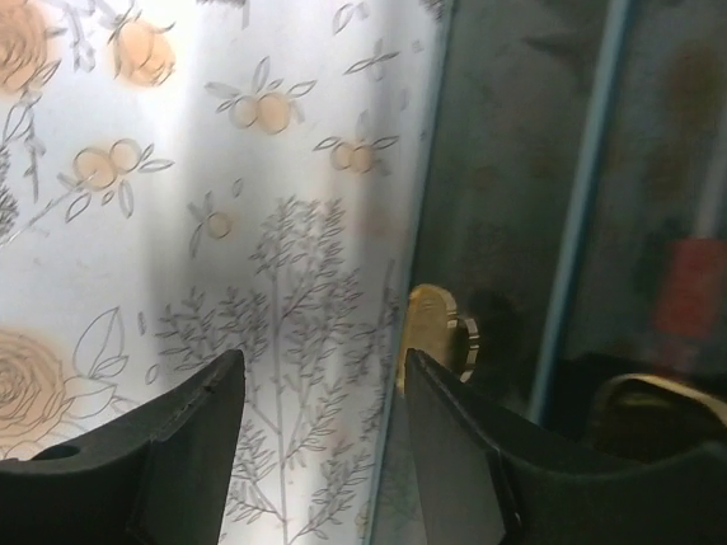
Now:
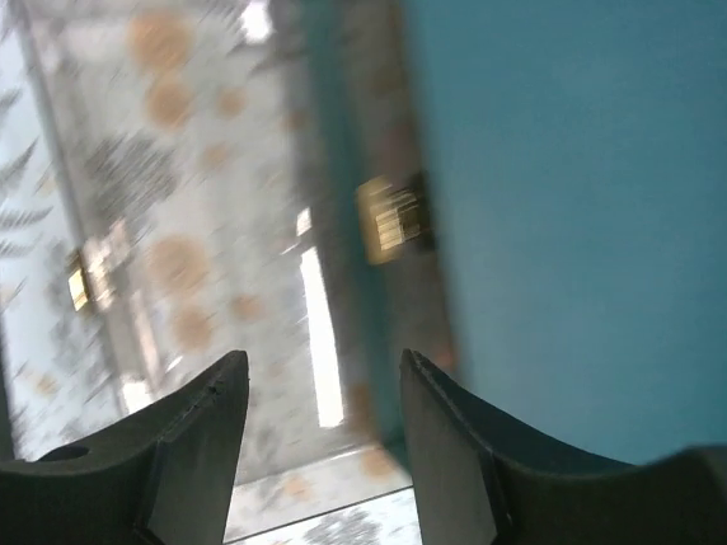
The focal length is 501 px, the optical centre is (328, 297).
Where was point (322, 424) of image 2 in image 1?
out of view
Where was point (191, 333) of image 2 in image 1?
hidden
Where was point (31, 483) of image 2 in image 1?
on the gripper
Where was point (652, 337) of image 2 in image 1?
out of view
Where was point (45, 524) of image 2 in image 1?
on the gripper
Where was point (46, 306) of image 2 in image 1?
out of view
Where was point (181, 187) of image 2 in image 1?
[21, 225]
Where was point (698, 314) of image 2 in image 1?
out of view
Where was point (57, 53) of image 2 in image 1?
out of view
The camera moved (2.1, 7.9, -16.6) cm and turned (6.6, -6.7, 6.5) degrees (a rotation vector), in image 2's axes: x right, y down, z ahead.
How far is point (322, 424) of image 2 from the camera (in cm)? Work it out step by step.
In image 1: out of view, so can't triangulate
Estimated depth ~ 36.4 cm
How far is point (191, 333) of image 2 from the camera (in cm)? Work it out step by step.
In image 1: hidden, so can't triangulate
Estimated depth ~ 33.7 cm
